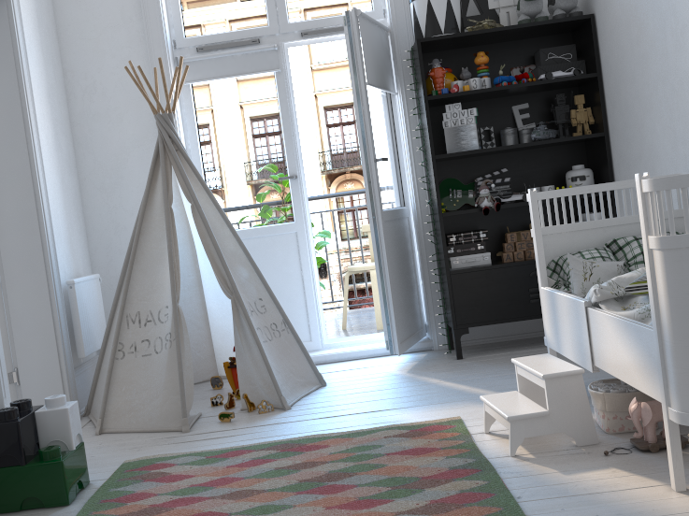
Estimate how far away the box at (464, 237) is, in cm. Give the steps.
Edges: (446, 240), (487, 234)
Physical size ≈ 22.4 cm
Size in pixels = √((487 − 446)² + (240 − 234)²) = 41 px
Focal length ≈ 830 px
Distance = focal length × physical size ÷ size in pixels = 830 × 22.4 ÷ 41 = 453.5 cm
